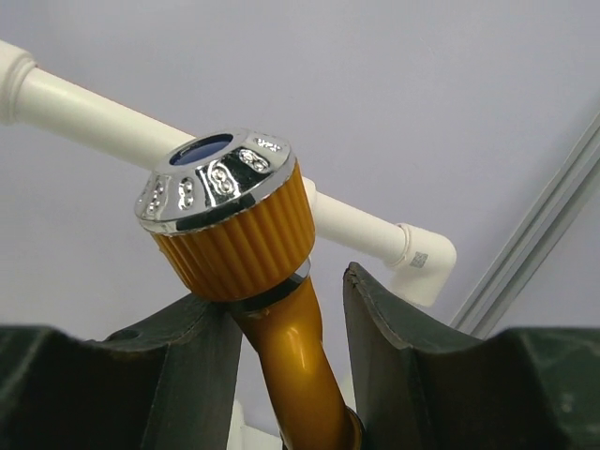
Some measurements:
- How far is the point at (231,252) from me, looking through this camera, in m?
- Approximately 0.088 m.
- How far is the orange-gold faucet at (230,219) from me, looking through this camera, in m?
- Approximately 0.084 m.
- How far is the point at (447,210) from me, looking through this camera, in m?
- Approximately 0.445 m.
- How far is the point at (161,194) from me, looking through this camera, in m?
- Approximately 0.087 m.
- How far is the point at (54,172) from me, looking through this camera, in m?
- Approximately 0.437 m.
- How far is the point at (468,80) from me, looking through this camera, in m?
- Approximately 0.400 m.
